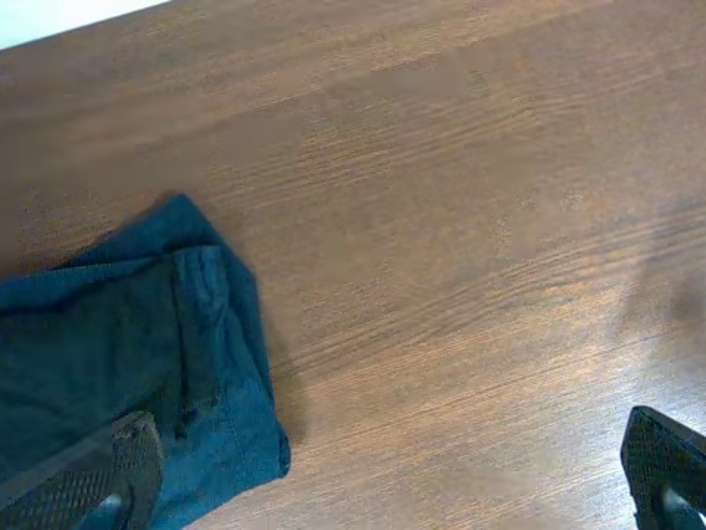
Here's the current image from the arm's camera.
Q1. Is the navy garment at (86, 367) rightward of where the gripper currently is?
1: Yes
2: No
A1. 2

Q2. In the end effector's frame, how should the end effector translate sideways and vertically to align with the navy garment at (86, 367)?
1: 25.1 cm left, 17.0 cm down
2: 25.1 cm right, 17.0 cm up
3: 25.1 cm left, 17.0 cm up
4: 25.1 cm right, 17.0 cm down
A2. 1

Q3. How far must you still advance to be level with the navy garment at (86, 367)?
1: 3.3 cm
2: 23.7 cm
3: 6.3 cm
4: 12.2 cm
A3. 2

